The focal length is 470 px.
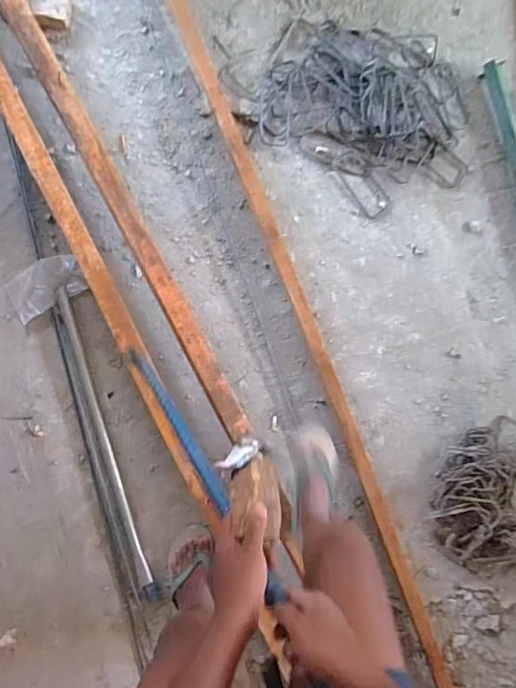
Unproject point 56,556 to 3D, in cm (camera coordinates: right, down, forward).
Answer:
(-51.9, 54.6, 120.6)

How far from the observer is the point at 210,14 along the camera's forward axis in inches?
52.12

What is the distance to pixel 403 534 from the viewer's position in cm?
132.1

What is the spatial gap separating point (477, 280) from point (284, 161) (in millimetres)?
664

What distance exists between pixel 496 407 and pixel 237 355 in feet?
2.582

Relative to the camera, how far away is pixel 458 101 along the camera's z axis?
138.6cm

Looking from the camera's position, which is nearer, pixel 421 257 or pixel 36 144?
pixel 36 144

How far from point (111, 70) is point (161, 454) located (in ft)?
3.424

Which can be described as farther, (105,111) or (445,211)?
(445,211)

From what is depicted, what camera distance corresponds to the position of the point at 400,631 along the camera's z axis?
51.02 inches

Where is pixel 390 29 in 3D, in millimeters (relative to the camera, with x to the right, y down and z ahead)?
(389, -925, 1375)

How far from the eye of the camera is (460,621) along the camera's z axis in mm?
1339

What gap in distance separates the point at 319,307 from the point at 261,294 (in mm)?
169

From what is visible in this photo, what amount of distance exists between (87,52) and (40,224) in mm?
487

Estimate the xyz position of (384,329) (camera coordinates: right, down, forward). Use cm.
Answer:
(36.2, -4.1, 134.2)

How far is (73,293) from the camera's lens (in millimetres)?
1214

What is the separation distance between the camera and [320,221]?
1.333 meters

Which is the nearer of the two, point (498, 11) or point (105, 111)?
point (105, 111)

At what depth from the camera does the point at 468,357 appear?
53.91 inches

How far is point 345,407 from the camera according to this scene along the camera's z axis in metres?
1.263

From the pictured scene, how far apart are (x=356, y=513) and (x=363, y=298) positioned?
0.603m
